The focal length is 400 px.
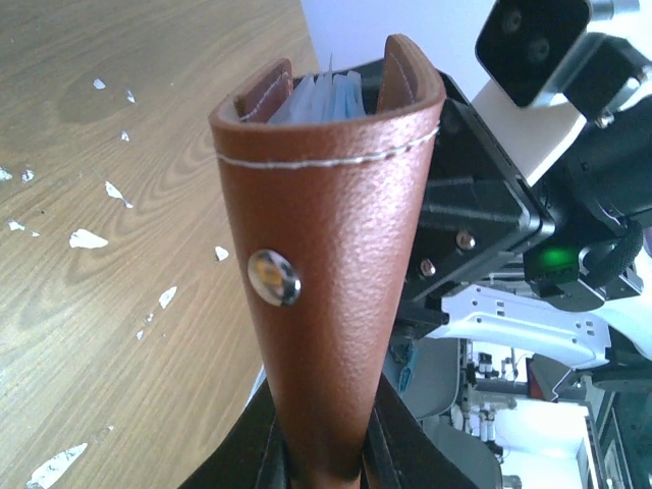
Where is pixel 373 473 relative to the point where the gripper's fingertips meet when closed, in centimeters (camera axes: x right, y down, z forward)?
(0.6, -0.4, -4.3)

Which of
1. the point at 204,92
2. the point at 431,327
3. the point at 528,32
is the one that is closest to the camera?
the point at 528,32

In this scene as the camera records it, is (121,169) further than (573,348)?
No

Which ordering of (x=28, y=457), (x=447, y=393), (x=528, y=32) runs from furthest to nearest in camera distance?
(x=447, y=393), (x=28, y=457), (x=528, y=32)

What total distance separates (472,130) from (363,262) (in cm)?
14.1

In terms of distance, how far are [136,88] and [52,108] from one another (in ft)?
0.204

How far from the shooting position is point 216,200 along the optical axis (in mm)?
329

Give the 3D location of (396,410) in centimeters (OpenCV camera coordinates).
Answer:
(1.2, 2.7, 6.6)

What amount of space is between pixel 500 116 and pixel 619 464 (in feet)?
11.728

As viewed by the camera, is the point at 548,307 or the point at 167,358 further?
the point at 548,307

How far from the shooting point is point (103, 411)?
22.7cm

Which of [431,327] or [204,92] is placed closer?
[204,92]

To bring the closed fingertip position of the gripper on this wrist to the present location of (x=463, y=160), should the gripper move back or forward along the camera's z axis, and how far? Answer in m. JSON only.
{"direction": "forward", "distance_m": 0.070}

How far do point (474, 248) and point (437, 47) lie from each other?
1.522ft

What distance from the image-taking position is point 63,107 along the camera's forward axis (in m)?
0.210

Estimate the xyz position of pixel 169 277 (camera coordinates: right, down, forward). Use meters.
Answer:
(-0.108, 0.020, 0.279)

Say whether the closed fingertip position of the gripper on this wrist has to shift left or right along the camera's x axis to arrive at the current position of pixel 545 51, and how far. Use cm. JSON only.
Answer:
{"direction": "right", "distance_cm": 7.8}

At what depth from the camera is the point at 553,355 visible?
0.432 meters

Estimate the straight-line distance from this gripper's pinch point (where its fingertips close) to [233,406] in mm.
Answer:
279

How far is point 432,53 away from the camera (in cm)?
52.9

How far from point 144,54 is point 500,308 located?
390 mm

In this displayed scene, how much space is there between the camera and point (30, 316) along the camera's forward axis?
192mm

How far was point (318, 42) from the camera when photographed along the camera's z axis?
1.816 ft

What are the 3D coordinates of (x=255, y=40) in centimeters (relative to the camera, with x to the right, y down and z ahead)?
(-6.8, -20.5, 39.0)

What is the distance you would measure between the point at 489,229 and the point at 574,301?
16.3cm

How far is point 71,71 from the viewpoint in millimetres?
215

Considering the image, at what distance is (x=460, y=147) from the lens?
167 millimetres
